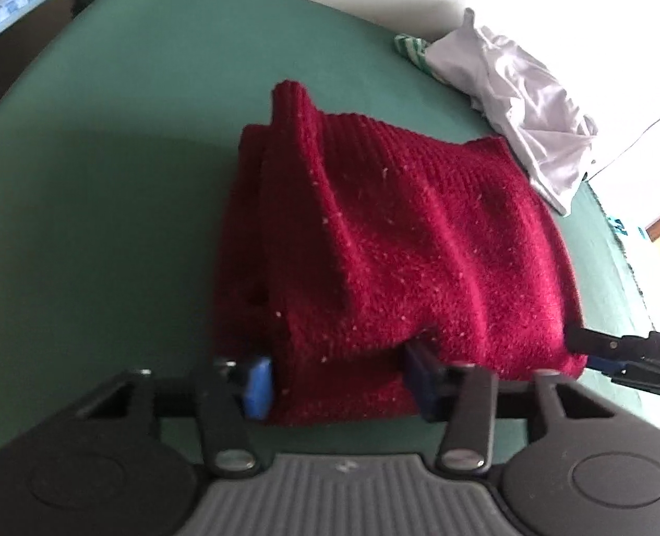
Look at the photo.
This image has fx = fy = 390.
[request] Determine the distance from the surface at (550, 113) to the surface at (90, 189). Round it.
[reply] 57 cm
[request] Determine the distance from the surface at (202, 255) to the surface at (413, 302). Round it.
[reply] 12 cm
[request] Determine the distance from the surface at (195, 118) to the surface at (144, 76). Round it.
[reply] 6 cm
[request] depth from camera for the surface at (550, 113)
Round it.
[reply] 47 cm
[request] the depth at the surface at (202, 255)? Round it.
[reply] 20 cm
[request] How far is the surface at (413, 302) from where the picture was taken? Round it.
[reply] 15 cm
